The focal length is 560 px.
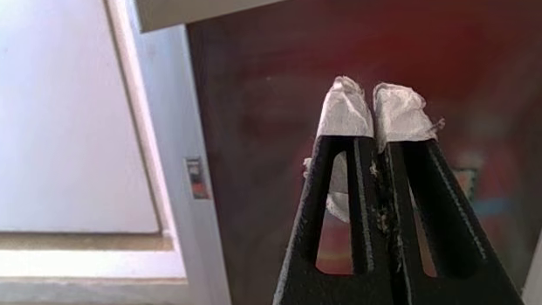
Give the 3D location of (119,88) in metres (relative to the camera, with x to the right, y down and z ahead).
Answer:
(-0.281, -0.120, 1.069)

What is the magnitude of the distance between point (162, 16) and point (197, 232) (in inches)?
23.52

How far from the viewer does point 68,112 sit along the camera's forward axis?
1.117m

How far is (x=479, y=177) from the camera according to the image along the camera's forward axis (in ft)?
2.812

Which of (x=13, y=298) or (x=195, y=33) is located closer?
(x=195, y=33)

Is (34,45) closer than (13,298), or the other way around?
(34,45)

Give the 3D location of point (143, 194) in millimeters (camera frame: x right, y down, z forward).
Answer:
(-272, 88, 1245)

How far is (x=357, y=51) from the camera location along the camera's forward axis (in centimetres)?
73.0

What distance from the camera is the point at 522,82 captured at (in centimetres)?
74.0

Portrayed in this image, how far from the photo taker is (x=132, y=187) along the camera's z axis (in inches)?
48.67

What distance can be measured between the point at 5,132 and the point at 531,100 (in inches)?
38.84

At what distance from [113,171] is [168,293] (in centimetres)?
35.4

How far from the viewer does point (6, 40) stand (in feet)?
3.382

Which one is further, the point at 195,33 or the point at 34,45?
the point at 34,45

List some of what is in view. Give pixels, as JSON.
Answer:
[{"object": "smaller dark glass door", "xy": [407, 67]}]

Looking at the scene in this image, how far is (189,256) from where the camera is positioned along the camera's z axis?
1.007 meters

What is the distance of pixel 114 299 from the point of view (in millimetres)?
1412

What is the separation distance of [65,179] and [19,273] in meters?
0.329
